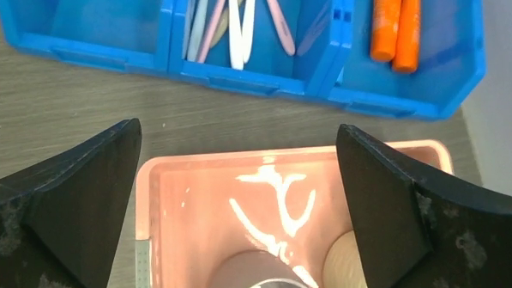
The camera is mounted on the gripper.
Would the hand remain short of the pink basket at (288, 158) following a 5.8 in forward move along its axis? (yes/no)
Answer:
No
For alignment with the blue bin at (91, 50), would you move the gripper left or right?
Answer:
Confirmed: left.
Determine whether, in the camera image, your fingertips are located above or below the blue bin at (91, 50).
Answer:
The fingertips appear below the blue bin at (91, 50) in the camera image.
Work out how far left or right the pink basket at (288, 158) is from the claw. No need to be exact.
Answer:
Looks like 2 in right.
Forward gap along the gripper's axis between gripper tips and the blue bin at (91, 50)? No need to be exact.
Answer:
The blue bin at (91, 50): 7 in.
